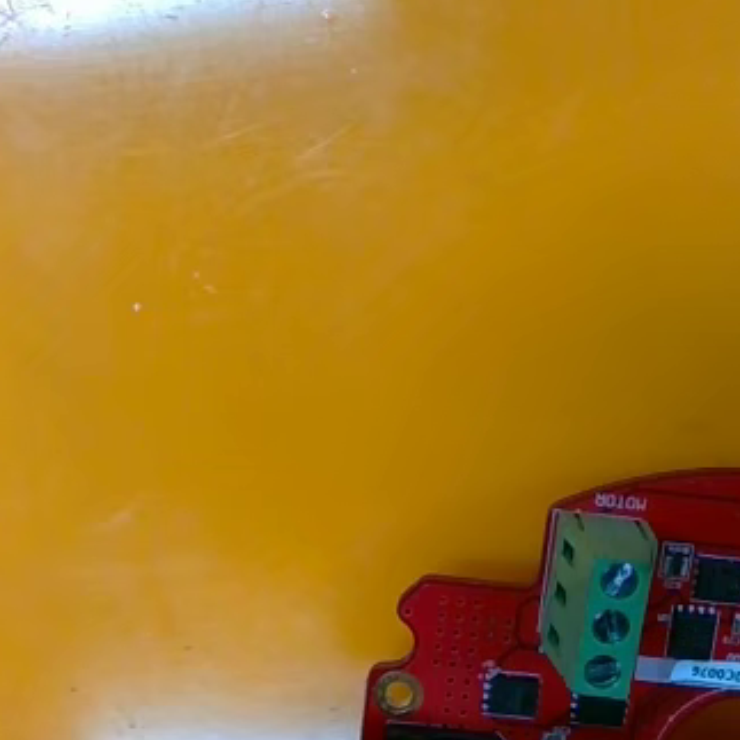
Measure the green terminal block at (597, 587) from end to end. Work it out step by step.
Physical size ≈ 2.1 cm
Endpoints: (582, 695), (608, 516)
Apparent size = √((608 - 582)² + (695 - 516)²) = 181 px
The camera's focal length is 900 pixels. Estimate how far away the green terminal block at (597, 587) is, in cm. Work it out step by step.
Distance = focal length · physical size / apparent size = 900 · 2.1 / 181 = 10.4 cm
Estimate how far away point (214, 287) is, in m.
0.111
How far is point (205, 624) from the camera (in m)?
0.120
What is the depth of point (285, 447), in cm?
11.5
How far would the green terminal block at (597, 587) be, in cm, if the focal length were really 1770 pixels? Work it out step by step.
Distance = focal length · physical size / apparent size = 1770 · 2.1 / 181 = 20.5 cm
